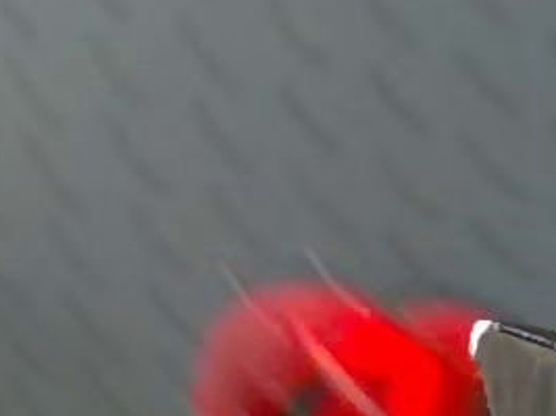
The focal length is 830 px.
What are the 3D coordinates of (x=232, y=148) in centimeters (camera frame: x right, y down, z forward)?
(-1.2, -1.5, 21.6)

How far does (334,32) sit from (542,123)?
0.192 feet

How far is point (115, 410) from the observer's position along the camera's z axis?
0.24 meters

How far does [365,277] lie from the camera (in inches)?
9.04

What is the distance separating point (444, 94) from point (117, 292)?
0.10 m

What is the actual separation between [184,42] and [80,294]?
75mm

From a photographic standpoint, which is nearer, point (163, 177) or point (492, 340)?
point (492, 340)

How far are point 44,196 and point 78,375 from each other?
5.5 cm

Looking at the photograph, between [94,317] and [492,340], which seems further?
[94,317]

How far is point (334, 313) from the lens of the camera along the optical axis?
0.758 feet

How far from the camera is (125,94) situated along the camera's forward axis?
0.691 feet

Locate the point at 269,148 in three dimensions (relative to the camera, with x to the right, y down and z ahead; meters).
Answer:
(-0.003, -0.015, 0.217)

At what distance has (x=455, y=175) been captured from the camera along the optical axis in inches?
8.84

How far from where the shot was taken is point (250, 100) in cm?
21.3

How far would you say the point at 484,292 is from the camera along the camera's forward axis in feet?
0.77

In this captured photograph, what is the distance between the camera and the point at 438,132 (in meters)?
0.22

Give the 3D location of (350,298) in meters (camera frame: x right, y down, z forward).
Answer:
(0.019, 0.025, 0.231)

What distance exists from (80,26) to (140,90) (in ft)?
0.07

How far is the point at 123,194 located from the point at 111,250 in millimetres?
16

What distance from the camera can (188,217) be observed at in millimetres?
221
